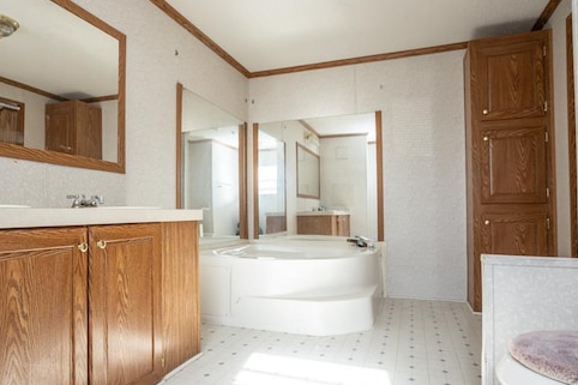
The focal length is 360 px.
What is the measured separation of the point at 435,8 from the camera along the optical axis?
3070 mm

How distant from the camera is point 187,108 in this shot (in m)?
3.05

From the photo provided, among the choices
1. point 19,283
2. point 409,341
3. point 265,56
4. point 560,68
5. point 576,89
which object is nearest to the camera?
point 19,283

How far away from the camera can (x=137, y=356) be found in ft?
5.15

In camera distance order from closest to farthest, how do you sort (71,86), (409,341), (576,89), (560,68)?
(576,89) → (71,86) → (409,341) → (560,68)

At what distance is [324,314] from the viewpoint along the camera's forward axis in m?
2.56

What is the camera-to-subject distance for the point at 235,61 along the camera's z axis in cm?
394

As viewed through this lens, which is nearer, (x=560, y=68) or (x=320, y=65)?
(x=560, y=68)

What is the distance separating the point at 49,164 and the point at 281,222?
9.04 feet

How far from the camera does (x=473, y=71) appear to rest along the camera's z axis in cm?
330

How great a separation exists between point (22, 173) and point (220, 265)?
1534 millimetres

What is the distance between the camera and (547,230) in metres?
3.11

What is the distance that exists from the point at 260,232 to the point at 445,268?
1937 mm

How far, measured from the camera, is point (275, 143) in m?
4.27

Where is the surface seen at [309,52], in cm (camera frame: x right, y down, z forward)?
(20, -142, 378)

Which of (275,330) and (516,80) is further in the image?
(516,80)

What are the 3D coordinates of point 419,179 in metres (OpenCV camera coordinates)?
(1.29, -0.13, 3.78)

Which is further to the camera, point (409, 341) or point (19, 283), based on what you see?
point (409, 341)

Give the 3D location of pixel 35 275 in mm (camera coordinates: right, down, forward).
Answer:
(-819, 267, 1101)

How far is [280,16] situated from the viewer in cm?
305

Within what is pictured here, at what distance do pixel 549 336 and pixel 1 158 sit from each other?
2.21 metres

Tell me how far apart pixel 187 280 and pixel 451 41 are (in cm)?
330

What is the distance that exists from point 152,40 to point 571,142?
307cm
